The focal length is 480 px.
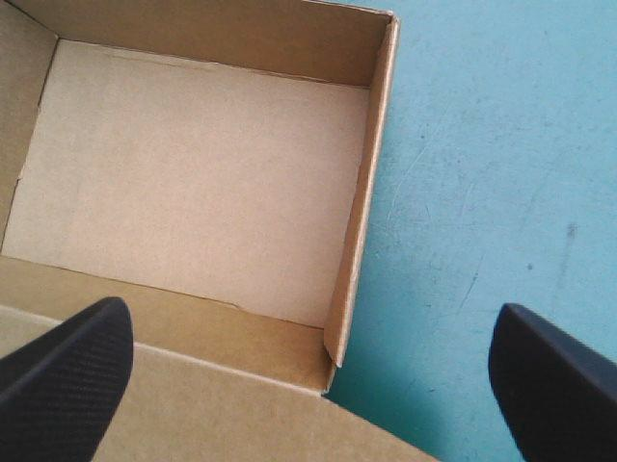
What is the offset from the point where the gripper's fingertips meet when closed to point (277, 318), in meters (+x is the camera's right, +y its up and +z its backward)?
(-0.023, -0.046, -0.219)

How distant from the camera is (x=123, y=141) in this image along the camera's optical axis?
372mm

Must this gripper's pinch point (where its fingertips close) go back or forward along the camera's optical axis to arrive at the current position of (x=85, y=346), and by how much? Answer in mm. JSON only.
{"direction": "back", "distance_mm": 24}

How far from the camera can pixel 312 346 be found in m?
0.296

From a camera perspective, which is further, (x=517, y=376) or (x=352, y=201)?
(x=352, y=201)

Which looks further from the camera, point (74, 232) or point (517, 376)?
point (74, 232)

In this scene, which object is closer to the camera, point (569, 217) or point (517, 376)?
point (517, 376)

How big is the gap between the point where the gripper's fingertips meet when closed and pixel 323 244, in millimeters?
223

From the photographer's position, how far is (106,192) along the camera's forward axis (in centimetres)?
36.8

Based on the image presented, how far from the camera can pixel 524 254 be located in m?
0.330

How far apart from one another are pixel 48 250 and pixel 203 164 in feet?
0.446

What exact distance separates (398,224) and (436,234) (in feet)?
0.088

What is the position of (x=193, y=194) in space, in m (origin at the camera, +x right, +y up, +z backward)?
(-0.086, 0.010, -0.361)

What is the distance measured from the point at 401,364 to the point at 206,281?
0.150m

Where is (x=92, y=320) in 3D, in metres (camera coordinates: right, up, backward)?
(-0.046, -0.024, -0.103)

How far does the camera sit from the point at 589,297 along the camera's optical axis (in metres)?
0.321

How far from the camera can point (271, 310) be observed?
0.342 metres

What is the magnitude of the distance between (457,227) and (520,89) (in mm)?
110

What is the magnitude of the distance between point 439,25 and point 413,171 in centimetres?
11.4

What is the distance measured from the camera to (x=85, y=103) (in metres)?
0.380

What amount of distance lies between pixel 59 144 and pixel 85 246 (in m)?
0.085

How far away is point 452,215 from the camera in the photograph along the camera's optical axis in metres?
0.339

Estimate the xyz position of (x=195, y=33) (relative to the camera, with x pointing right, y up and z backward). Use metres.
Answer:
(-0.076, 0.119, -0.324)

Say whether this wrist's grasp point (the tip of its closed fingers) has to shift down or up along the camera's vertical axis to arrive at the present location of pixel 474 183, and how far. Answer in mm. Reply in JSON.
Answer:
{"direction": "up", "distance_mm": 50}

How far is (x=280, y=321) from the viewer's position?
1.101 ft
